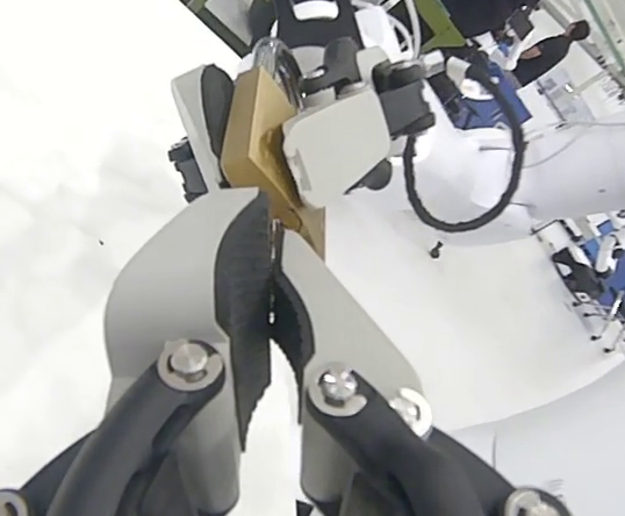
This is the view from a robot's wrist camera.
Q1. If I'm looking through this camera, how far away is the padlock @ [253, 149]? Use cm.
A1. Approximately 11.9 cm

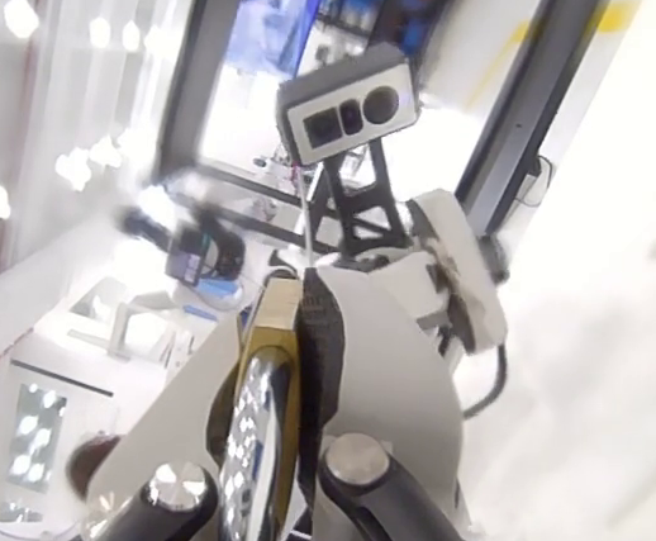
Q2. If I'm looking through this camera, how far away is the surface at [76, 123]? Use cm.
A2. Approximately 554.0 cm

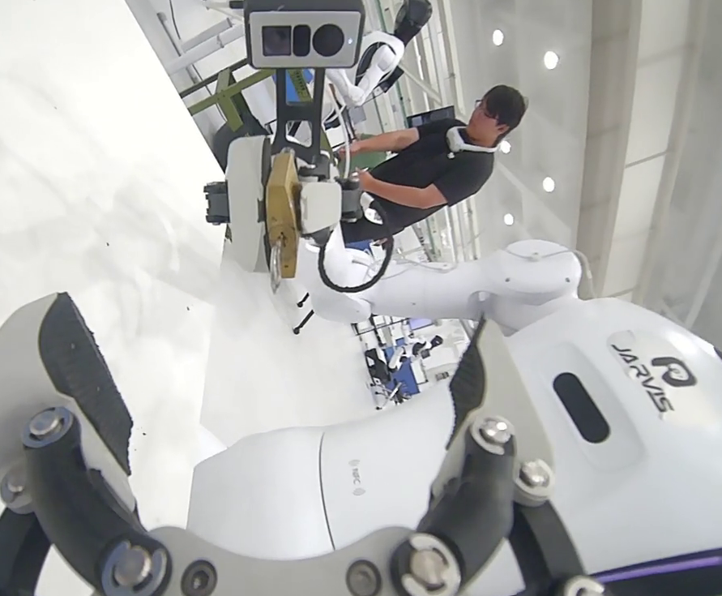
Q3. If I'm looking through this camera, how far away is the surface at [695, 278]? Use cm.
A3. Approximately 401.9 cm

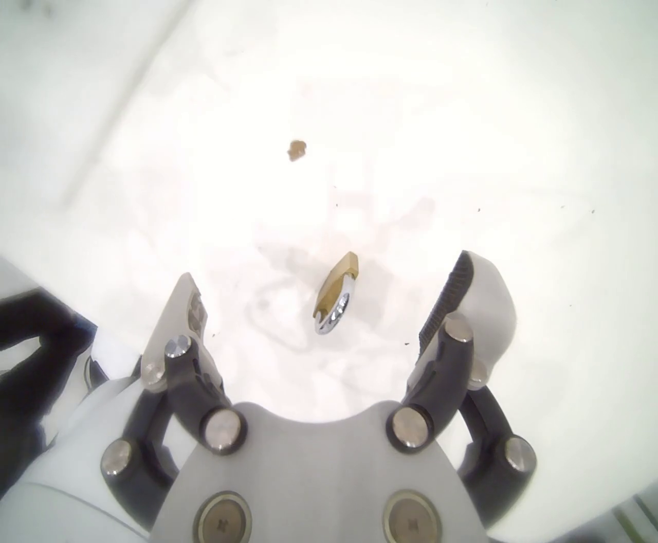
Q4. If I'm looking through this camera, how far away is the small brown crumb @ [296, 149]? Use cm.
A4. Approximately 16.5 cm

